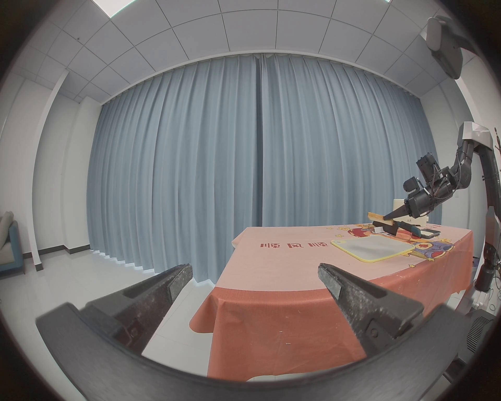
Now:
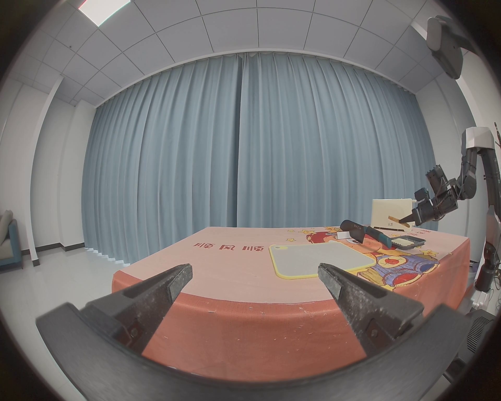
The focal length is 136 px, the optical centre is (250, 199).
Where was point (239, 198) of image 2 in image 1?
[264, 198]
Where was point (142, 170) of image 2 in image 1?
[156, 170]
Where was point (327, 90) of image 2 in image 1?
[342, 94]
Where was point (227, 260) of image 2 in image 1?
[310, 256]
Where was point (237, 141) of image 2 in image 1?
[260, 141]
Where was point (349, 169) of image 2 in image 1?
[364, 170]
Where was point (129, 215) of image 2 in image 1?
[142, 216]
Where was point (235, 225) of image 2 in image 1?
[259, 225]
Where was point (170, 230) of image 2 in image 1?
[189, 231]
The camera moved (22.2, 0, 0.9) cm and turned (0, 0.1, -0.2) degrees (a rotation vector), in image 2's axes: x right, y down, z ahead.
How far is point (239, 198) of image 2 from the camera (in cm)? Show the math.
In image 1: (264, 198)
Lens distortion: small
Without the rotation = (264, 198) rotated by (0, -0.1, 0.2) degrees = (264, 198)
Shift in x = 264 - 239 = 25 px
Pixels from centre = 264 - 250 = 14 px
Depth = (focal length · move right - pixels from centre · move ahead) / shift = (136 · 22.2 - 14 · 0.9) / 25 = (3019.2 - 12.6) / 25 = 3006.6 / 25 = 120.3 cm
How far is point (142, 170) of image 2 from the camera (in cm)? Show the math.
In image 1: (156, 170)
Lens distortion: too large to triangulate
Estimated depth ≈ 133.3 cm
